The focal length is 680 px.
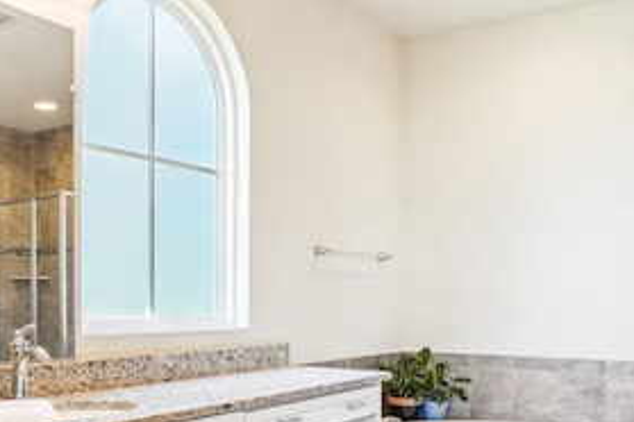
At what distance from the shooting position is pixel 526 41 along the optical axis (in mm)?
3670

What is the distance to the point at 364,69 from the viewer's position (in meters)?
3.71

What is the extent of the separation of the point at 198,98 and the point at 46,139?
85 centimetres

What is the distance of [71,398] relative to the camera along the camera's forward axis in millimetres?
2043

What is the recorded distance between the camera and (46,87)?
7.21 ft

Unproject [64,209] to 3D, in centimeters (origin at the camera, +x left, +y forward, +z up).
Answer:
(79, 219, -1)

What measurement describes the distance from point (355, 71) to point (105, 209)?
164cm

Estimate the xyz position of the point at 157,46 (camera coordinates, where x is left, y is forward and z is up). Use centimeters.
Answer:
(61, 278, 63)

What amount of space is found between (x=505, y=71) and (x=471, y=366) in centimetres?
160

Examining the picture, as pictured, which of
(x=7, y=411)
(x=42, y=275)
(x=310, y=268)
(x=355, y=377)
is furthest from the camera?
(x=310, y=268)

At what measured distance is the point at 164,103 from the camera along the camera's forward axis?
2.78m

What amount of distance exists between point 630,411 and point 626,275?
66 centimetres

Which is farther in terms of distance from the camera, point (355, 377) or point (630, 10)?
point (630, 10)

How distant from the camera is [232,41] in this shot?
2890 mm

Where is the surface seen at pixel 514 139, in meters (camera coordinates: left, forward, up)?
(-1.06, 3.66, 0.37)

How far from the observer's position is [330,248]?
3320mm

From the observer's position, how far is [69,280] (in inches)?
85.5

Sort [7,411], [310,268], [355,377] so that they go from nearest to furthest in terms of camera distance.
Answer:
[7,411], [355,377], [310,268]

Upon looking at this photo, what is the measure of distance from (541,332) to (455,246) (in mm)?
674

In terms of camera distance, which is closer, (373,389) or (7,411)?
(7,411)

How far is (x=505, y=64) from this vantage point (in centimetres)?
372

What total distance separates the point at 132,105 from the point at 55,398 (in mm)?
1153

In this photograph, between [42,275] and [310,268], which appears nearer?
[42,275]
